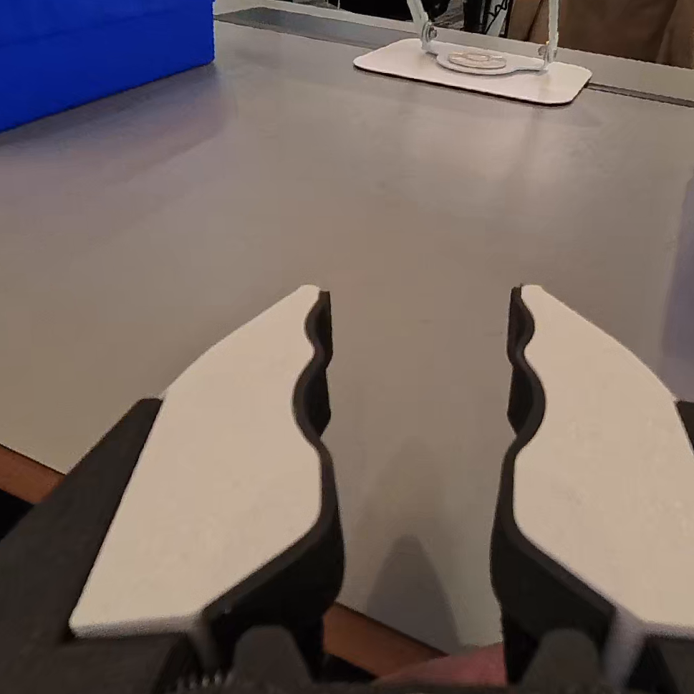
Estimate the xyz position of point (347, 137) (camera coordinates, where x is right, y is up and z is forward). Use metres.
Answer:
(0.004, 0.156, 0.426)

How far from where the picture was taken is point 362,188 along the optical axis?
35.7 centimetres

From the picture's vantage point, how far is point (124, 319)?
9.98 inches

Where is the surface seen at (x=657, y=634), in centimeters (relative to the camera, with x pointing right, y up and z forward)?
(3.3, -3.0, 5.8)

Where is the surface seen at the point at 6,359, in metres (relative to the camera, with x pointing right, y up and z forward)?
(-0.124, -0.004, 0.235)

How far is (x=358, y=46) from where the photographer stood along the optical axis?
65.4 centimetres

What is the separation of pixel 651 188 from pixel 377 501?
312 mm

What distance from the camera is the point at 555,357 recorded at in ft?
0.320

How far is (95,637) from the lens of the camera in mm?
65

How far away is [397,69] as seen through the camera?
56.8 cm

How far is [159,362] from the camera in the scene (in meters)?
0.233

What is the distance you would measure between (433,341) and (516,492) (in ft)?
0.551

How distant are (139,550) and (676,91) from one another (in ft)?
2.229

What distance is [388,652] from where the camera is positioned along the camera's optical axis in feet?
0.499

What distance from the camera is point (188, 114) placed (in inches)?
17.84
